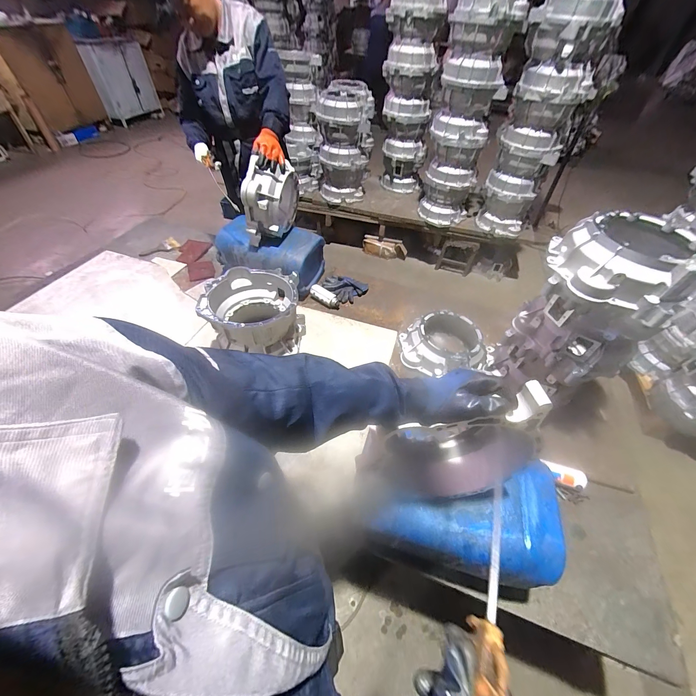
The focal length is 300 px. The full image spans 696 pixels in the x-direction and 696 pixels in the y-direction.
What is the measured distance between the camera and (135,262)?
1.51 metres

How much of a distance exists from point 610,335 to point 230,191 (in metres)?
1.62

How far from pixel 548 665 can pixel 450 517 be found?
847 mm

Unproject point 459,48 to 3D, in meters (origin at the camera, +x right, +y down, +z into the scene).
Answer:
(0.511, -1.379, 1.397)

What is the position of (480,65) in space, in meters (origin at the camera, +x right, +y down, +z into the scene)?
(0.625, -1.332, 1.431)

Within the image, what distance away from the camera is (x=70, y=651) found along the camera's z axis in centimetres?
11.2

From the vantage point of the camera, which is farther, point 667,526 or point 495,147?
point 495,147

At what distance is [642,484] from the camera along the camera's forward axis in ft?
4.51

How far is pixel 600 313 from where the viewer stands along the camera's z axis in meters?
0.76

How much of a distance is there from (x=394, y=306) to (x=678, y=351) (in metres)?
1.42

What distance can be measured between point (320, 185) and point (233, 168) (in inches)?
40.03

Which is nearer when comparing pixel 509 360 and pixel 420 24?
pixel 509 360

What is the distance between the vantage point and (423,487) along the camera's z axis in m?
0.71

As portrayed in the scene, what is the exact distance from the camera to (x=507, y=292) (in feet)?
7.59

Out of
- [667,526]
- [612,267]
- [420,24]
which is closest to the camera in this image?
[612,267]

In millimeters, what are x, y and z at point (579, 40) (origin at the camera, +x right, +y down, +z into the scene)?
(953, -1267, 1248)

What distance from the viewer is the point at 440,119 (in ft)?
5.57

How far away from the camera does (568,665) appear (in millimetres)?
963

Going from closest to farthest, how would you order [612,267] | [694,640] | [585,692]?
[612,267], [585,692], [694,640]

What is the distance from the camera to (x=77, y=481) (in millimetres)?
147

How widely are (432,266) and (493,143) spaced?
874mm

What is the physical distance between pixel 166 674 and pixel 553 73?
211.6 cm

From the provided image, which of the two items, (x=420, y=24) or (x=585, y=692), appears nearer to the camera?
(x=585, y=692)
